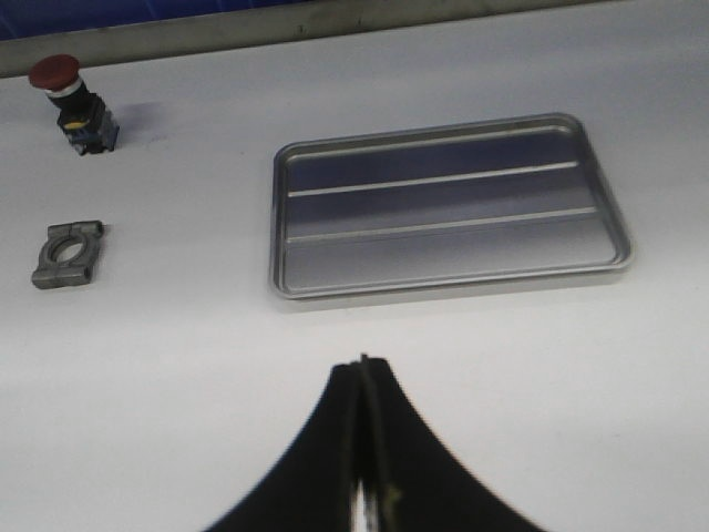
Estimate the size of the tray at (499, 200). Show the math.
Actual size ≈ 23.8 cm
Edges: (273, 222), (608, 189)
Size in pixels = √((608 − 273)² + (222 − 189)²) = 337 px
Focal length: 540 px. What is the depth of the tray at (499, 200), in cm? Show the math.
Distance = focal length × actual size ÷ size in pixels = 540 × 23.8 ÷ 337 = 38.1 cm
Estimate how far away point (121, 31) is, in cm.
52.6
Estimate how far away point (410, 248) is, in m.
0.375
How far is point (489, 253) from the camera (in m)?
0.366
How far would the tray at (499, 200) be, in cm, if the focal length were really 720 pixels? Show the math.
Distance = focal length × actual size ÷ size in pixels = 720 × 23.8 ÷ 337 = 50.8 cm
